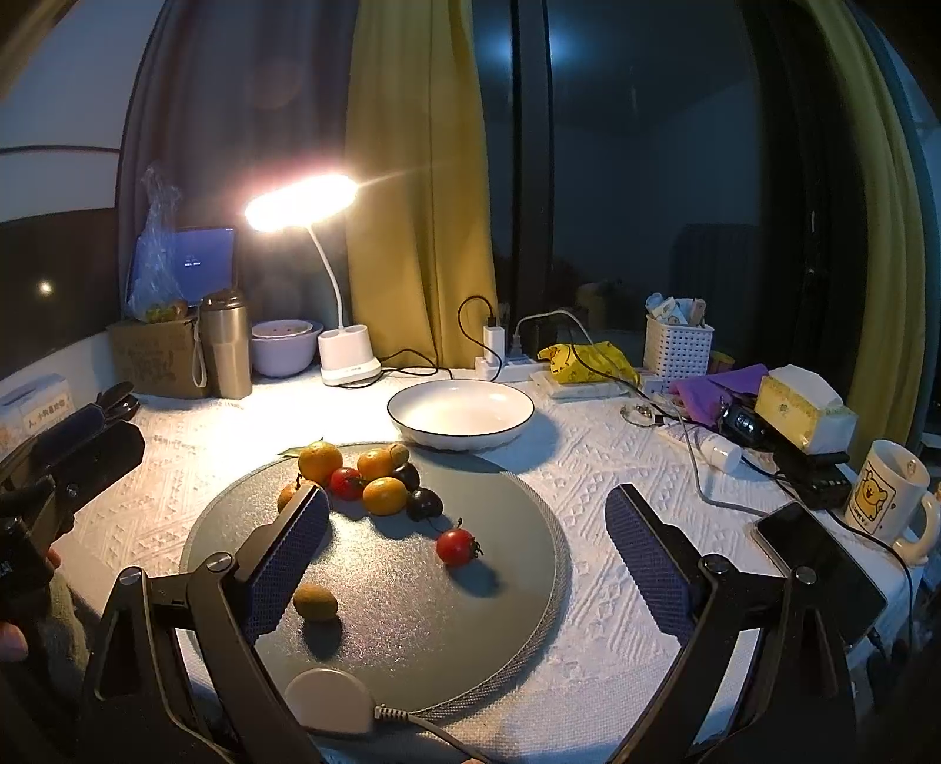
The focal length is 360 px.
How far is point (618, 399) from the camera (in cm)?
51.7
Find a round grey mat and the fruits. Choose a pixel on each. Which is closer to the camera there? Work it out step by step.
Round grey mat: pixel (501, 636), depth ~ 18.0 cm
Fruits: pixel (377, 482), depth ~ 28.5 cm
Comparison: 18.0 < 28.5
Answer: round grey mat
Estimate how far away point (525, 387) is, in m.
0.574
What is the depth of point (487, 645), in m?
0.174
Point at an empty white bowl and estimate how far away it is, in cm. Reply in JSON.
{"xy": [461, 411], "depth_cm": 47.7}
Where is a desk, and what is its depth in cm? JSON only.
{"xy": [618, 469], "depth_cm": 34.7}
